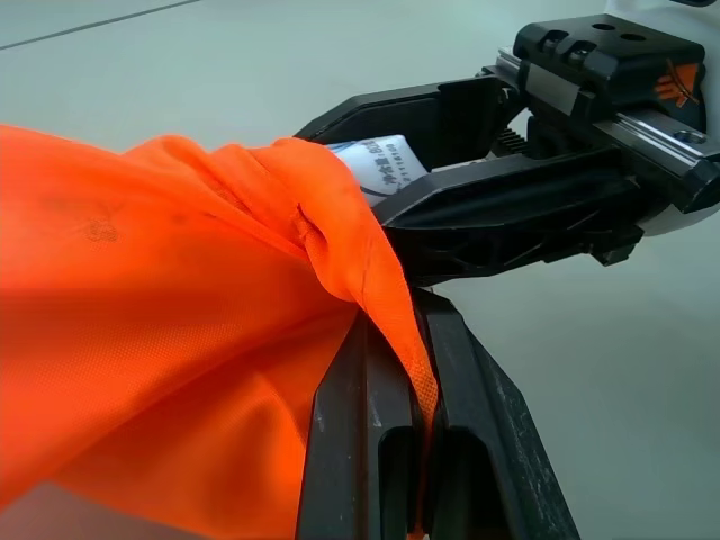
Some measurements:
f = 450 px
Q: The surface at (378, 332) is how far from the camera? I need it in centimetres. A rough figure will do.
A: Around 8 cm.
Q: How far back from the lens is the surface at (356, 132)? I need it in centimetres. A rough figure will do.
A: Around 12 cm.
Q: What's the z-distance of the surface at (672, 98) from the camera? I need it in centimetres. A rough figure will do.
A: Around 11 cm.
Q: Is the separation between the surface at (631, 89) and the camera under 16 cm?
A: Yes.
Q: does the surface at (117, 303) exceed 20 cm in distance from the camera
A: No.
